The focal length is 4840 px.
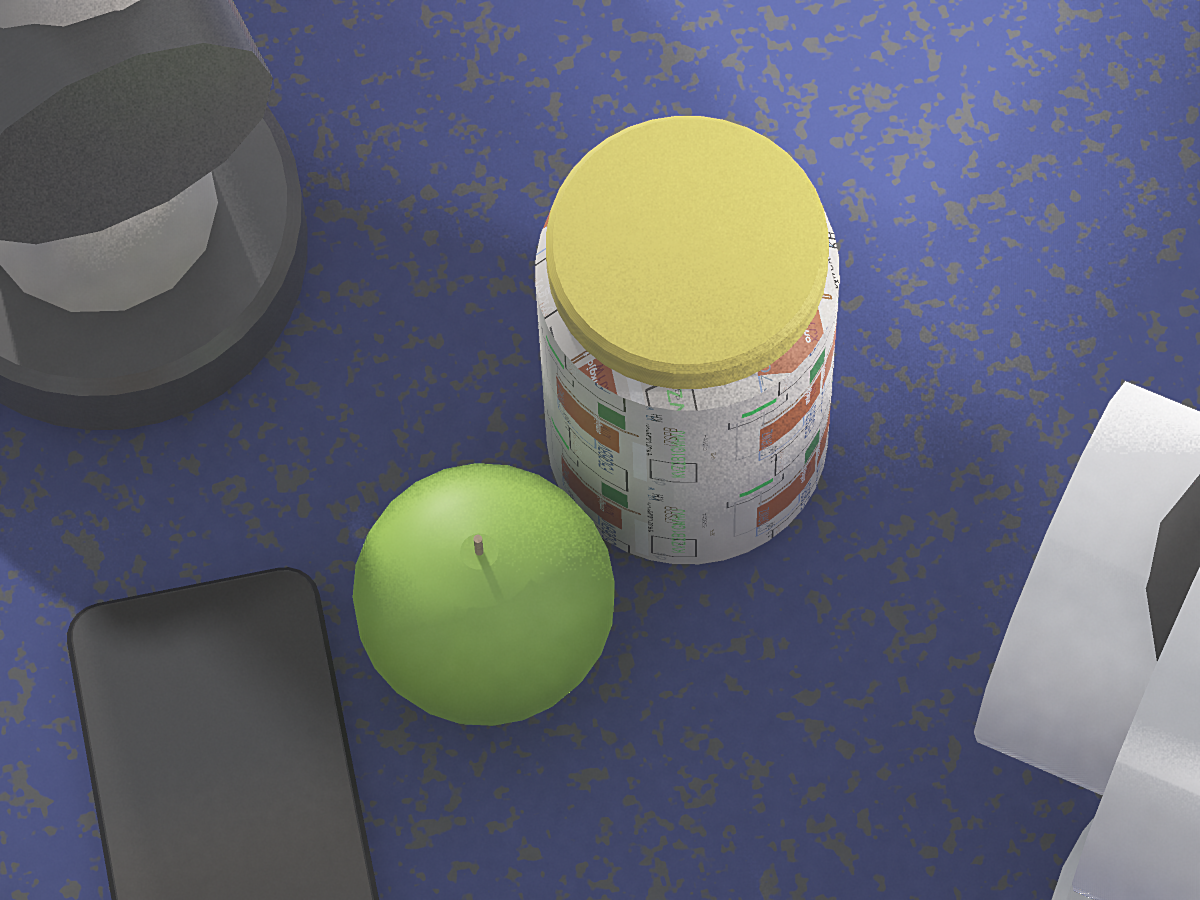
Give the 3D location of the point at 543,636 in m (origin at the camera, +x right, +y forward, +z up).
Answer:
(-0.016, 1.384, -0.053)

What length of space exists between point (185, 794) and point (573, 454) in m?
0.15

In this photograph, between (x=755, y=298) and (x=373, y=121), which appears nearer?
(x=755, y=298)

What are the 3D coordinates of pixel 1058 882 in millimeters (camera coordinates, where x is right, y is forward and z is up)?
(131, 1384, -124)

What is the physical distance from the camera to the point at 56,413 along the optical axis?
1463 mm

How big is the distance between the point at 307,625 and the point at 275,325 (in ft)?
0.32

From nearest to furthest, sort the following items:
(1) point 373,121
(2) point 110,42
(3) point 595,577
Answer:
(2) point 110,42 → (3) point 595,577 → (1) point 373,121

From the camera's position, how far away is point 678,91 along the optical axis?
1515mm

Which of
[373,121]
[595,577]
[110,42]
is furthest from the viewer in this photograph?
[373,121]

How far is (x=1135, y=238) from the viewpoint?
1494 mm

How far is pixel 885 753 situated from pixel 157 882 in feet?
0.71

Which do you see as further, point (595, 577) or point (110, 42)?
point (595, 577)

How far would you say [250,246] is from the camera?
4.788 feet

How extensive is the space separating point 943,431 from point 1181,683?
30.3 cm

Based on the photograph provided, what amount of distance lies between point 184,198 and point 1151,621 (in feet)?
1.05

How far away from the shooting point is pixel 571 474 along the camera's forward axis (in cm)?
142.9

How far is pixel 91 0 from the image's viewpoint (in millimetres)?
1279

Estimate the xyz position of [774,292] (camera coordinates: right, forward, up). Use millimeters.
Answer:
(48, 1329, 43)

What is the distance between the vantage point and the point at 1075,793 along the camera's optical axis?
56.17 inches

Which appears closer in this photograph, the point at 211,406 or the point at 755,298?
the point at 755,298

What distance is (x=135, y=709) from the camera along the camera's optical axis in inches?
56.40

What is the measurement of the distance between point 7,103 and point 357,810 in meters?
0.25

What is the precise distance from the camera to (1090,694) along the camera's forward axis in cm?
130.4
